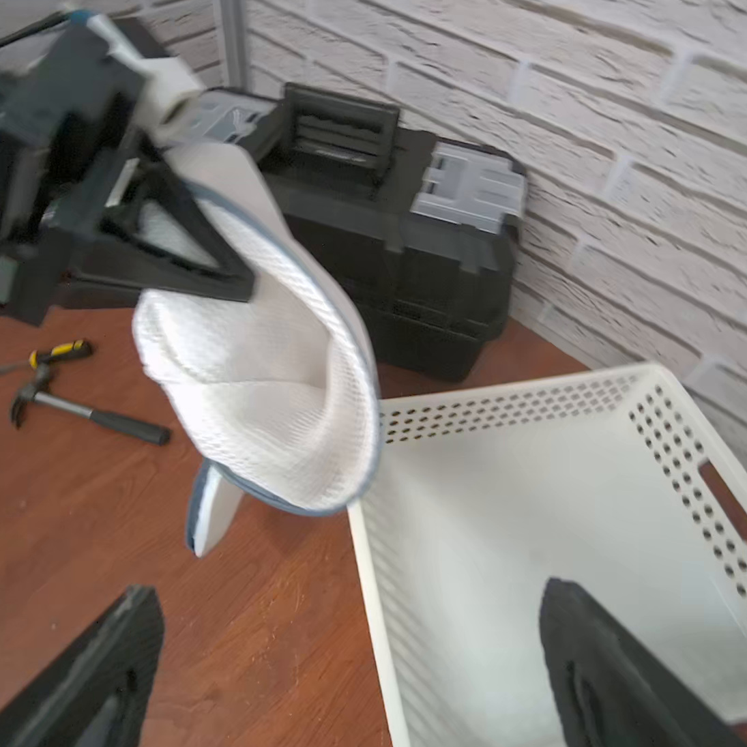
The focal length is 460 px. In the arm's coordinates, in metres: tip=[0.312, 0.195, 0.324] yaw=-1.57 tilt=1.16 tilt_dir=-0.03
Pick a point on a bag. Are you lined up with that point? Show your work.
Bag: at (267, 381)
Going straight down, the gripper lands at: (322, 720)
Error right in the picture ≈ -0.038 m
Error up in the picture ≈ 0.110 m
Picture right, in the arm's axes = (cos(yaw), sin(yaw)) = (cos(-1.57), sin(-1.57)) = (0.001, -1.000)
Picture up, in the arm's axes = (-sin(yaw), cos(yaw)) = (1.000, 0.001)
Move = error right × picture right + error up × picture up = -0.038 × (0.001, -1.000) + 0.110 × (1.000, 0.001) = (0.110, 0.038) m
Goal = tip + move = (0.312, 0.195) + (0.110, 0.038) = (0.422, 0.233) m
Distance to move = √(0.110² + 0.038²) = 0.116 m
Lined up (within 0.02 m)? 0.116 ≥ 0.02, so no
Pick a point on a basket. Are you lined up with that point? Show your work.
Basket: at (500, 392)
Going straight down, the gripper lands at: (322, 720)
Error right in the picture ≈ 0.154 m
Error up in the picture ≈ 0.230 m
Picture right, in the arm's axes = (cos(yaw), sin(yaw)) = (cos(-1.57), sin(-1.57)) = (0.001, -1.000)
Picture up, in the arm's axes = (-sin(yaw), cos(yaw)) = (1.000, 0.001)
Move = error right × picture right + error up × picture up = 0.154 × (0.001, -1.000) + 0.230 × (1.000, 0.001) = (0.230, -0.154) m
Goal = tip + move = (0.312, 0.195) + (0.230, -0.154) = (0.542, 0.041) m
Distance to move = √(0.230² + (-0.154)²) = 0.277 m
Lined up (within 0.02 m)? 0.277 ≥ 0.02, so no
